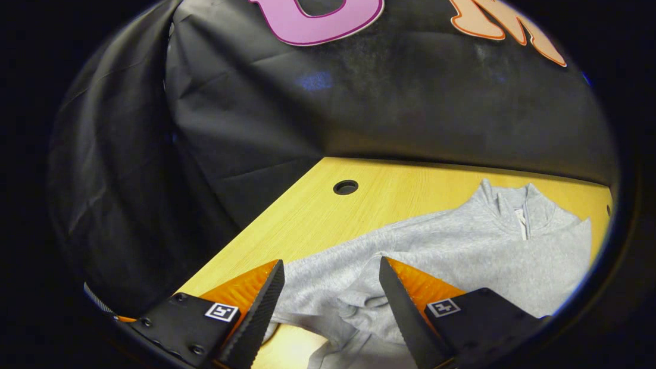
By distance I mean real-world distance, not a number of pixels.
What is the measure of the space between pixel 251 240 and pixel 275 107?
36.0 cm

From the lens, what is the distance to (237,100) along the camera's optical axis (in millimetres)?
419

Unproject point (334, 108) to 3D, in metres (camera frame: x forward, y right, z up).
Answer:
(0.394, 0.014, 0.193)

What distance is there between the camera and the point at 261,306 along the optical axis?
82 mm

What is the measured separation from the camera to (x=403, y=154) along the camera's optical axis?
1.407ft

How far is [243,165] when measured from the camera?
547mm

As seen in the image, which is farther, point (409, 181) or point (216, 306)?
point (409, 181)

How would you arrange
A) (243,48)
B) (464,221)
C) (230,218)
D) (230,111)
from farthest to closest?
1. (230,218)
2. (230,111)
3. (243,48)
4. (464,221)

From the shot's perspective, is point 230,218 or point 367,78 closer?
point 367,78

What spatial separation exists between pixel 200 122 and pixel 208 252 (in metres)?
0.576

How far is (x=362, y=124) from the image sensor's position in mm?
406

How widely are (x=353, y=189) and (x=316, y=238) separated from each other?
0.157 meters

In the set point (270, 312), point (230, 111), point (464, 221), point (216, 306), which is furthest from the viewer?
point (230, 111)

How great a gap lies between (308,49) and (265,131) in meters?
0.268

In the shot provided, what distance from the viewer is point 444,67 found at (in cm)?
24.1

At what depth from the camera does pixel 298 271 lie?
0.788 feet

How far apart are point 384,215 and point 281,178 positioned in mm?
353

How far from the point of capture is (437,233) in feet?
0.792

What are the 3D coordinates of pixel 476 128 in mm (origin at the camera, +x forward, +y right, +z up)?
(287, 303, 130)

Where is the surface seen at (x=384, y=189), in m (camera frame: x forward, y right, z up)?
(0.390, 0.118, -0.012)

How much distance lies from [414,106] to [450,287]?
361 millimetres

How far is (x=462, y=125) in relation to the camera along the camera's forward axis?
0.302 meters

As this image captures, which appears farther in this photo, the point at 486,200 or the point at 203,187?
the point at 203,187
